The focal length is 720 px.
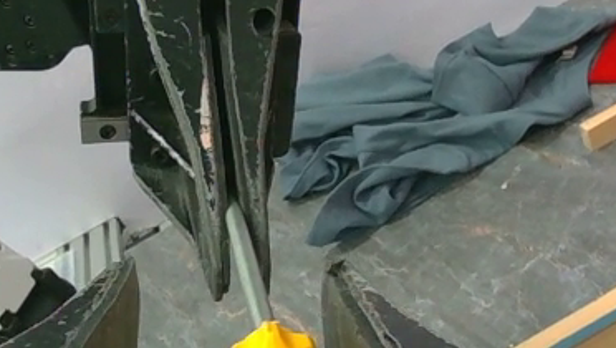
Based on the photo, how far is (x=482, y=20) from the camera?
36.91 inches

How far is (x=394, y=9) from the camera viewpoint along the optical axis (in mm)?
897

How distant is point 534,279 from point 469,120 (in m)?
0.193

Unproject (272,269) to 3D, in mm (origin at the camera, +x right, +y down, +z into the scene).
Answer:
(-36, 93, 698)

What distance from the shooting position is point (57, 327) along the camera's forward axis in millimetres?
99

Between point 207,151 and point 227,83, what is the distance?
0.023 meters

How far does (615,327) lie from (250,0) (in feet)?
1.252

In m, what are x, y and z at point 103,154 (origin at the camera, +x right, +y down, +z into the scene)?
(-0.256, -0.023, 0.873)

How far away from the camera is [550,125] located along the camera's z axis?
0.697m

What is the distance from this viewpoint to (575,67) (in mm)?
739

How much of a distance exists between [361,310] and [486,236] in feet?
1.725

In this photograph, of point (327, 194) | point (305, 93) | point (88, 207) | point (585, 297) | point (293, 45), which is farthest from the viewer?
point (88, 207)

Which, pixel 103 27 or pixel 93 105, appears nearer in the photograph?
pixel 103 27

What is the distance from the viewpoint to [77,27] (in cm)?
32.5

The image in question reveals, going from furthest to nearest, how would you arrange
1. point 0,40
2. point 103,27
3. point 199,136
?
point 0,40
point 103,27
point 199,136

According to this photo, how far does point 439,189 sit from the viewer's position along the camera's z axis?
0.690 meters

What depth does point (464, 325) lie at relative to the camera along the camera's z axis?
55.3 centimetres

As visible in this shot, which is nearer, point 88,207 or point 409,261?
point 409,261

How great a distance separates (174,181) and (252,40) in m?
0.056

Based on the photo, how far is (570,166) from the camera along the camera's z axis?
643 millimetres

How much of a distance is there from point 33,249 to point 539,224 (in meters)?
0.625

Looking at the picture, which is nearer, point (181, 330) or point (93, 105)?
point (93, 105)

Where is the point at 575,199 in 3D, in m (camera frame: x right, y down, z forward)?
(0.217, 0.022, 0.610)
